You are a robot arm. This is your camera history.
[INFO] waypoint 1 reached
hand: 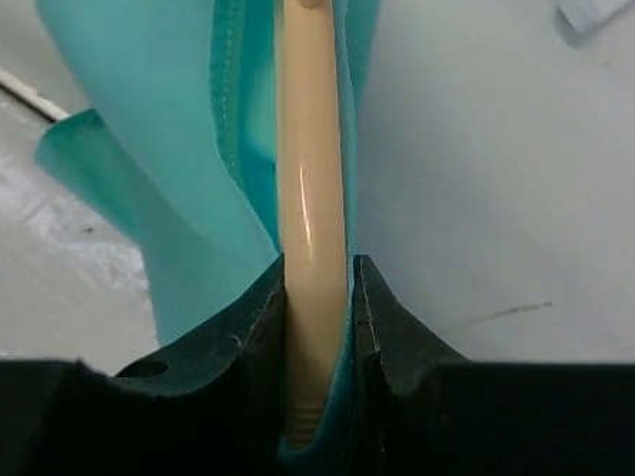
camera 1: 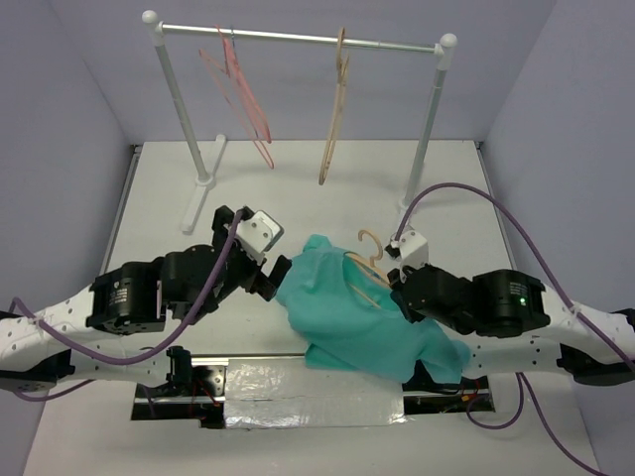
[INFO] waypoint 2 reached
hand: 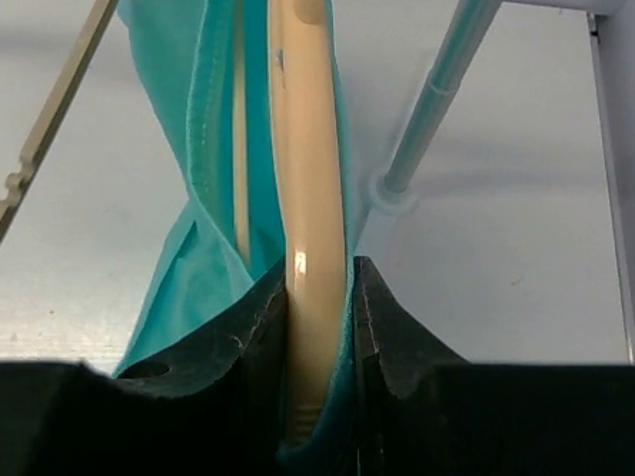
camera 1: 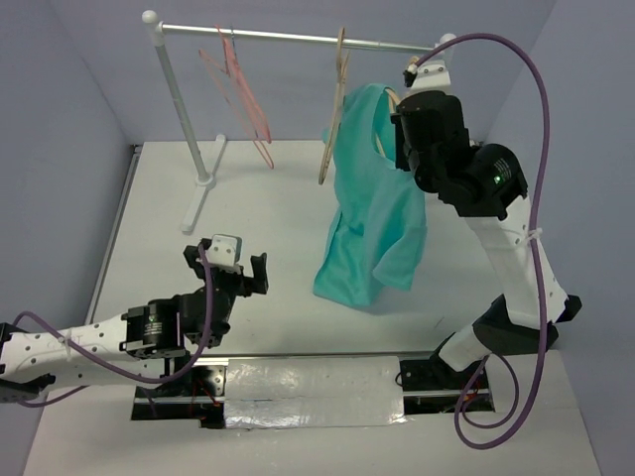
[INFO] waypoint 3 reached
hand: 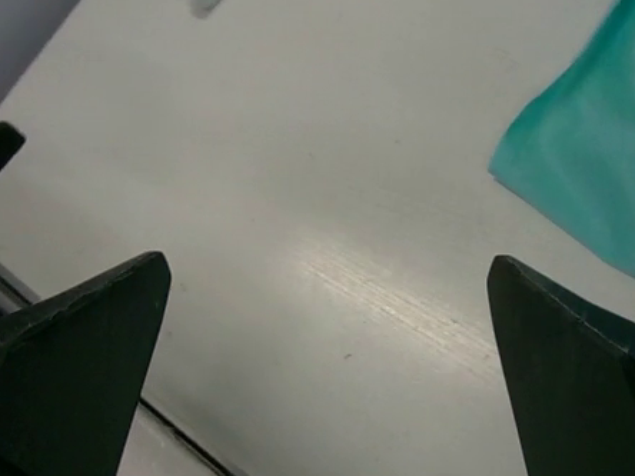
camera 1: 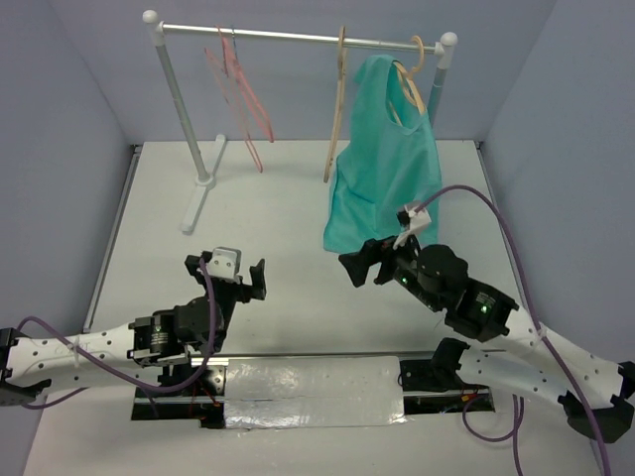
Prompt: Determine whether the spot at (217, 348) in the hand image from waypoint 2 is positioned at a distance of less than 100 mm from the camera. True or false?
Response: true

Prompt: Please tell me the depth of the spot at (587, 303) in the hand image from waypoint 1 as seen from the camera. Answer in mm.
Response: ~403 mm

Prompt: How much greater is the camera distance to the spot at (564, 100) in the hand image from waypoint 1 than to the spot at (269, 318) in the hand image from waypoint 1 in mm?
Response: ~284 mm

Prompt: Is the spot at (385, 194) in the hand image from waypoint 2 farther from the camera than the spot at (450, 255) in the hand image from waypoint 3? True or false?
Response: true

